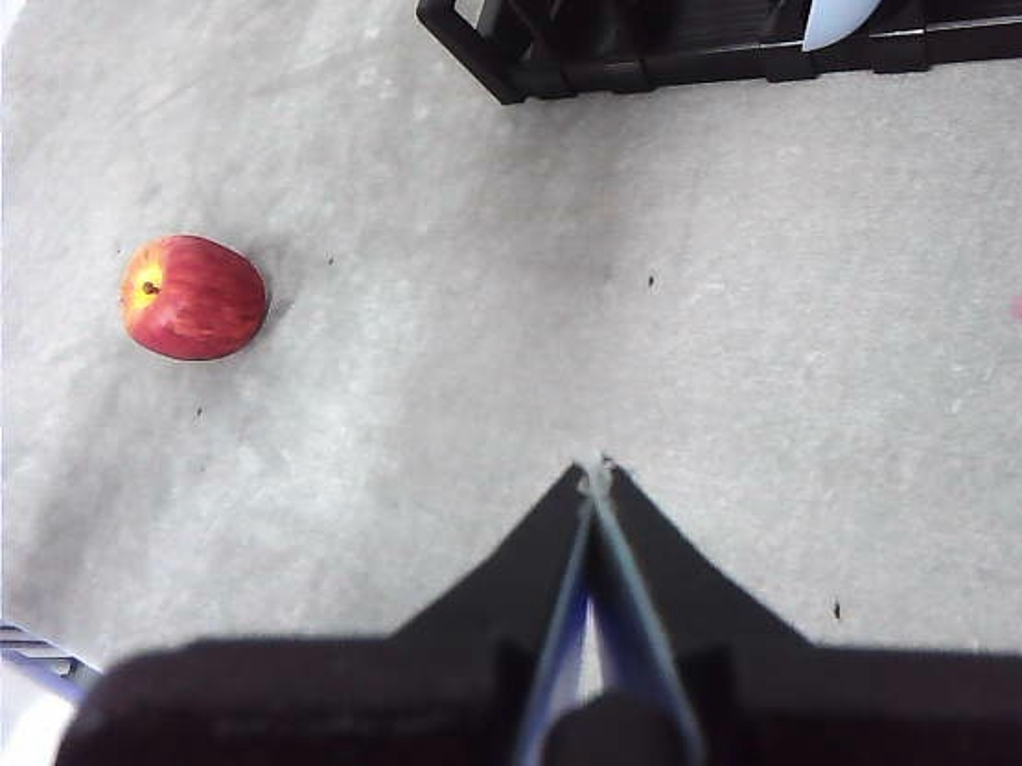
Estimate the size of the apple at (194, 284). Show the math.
Real span ~ 7.1 cm
Opposite edges: (194, 236), (194, 359)
Span in pixels = 359 - 236 = 123 px
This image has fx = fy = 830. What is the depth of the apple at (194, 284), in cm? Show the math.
Depth = focal length * real span / span in pixels = 830 * 7.1 / 123 = 47.9 cm
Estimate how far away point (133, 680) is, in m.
0.054
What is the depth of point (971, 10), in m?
0.360
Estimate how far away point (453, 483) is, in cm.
40.4
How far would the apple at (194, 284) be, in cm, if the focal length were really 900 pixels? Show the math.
Depth = focal length * real span / span in pixels = 900 * 7.1 / 123 = 52.0 cm
